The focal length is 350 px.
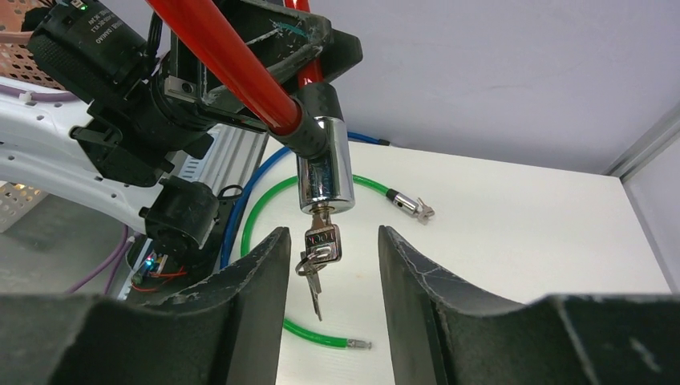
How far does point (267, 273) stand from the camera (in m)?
0.102

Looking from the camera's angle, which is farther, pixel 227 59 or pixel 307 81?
pixel 307 81

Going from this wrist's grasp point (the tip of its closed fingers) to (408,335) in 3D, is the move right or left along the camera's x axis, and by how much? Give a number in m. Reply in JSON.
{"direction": "right", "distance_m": 0.020}

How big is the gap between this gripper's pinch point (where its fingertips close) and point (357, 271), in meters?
0.401

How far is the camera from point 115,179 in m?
0.329

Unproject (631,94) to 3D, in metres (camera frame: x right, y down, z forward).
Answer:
(0.491, -0.166, 0.575)

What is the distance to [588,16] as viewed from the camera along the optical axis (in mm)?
487

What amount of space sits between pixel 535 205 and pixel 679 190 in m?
0.227

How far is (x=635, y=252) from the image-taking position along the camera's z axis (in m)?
0.586

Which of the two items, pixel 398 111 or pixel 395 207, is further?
pixel 398 111

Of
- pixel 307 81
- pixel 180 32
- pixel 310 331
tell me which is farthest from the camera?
pixel 310 331

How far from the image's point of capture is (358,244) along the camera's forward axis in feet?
1.845

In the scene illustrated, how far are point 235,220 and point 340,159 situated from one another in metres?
0.456

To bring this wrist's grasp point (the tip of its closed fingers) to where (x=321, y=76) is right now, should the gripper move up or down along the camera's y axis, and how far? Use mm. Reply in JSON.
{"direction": "up", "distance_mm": 75}

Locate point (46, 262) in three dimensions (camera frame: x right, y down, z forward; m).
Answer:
(-0.435, 0.103, 0.511)

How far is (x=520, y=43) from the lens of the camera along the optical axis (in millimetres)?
530

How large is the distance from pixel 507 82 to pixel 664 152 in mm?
325

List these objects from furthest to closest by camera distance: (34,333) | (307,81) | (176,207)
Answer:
1. (176,207)
2. (307,81)
3. (34,333)

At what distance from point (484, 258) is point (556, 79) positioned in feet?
1.051

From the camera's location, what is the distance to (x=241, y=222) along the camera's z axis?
57.4 centimetres

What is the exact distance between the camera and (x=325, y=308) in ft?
1.639

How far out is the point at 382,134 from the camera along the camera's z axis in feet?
2.363

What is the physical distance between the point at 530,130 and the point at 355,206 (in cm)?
37.4

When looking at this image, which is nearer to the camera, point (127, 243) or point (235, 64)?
point (235, 64)

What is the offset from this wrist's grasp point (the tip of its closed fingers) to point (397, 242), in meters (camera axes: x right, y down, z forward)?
(0.022, 0.000, -0.030)

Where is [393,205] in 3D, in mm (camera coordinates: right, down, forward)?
(97, 21, 612)

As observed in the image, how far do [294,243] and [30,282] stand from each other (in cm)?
37.8
